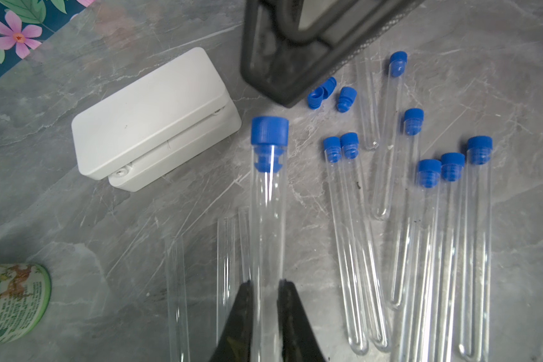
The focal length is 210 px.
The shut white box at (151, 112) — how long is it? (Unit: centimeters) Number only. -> 14.0
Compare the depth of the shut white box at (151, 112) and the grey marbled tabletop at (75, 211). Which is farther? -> grey marbled tabletop
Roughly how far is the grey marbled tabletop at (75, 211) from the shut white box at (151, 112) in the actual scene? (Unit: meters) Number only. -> 0.146
